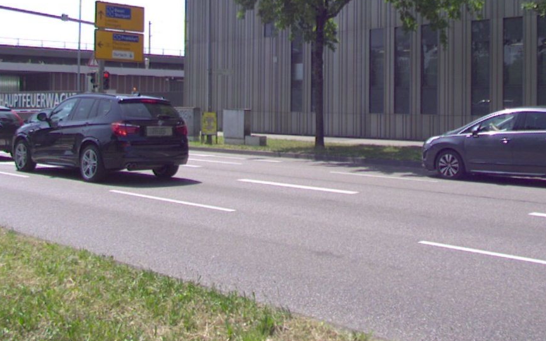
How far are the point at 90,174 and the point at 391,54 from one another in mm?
17700

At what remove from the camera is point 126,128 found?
11597mm

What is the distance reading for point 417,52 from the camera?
84.6 ft

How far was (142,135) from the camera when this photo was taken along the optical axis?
463 inches

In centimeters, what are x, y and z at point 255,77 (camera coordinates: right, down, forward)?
(-88, -468, 3241)

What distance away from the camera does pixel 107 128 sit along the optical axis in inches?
460

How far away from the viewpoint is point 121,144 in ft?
37.2

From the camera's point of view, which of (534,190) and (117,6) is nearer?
(534,190)

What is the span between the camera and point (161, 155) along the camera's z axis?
12.0 meters

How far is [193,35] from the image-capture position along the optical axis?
117 ft

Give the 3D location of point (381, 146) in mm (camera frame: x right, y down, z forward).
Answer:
(4016, -874, 23234)

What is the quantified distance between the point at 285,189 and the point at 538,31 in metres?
15.2

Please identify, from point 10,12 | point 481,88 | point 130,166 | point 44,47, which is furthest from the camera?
point 44,47

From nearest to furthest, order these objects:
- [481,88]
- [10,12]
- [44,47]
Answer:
[481,88]
[10,12]
[44,47]

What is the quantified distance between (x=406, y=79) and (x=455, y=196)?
1651 centimetres

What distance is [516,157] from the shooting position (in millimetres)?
12593

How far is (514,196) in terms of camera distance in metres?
10.7

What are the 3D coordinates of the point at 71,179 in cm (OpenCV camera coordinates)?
(-392, 16, 1268)

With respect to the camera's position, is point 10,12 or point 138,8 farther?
point 138,8

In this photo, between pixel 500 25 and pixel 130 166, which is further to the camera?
pixel 500 25

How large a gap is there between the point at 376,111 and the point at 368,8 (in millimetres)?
4456

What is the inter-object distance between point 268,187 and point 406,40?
16.5 m

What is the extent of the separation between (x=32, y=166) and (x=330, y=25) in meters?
14.3
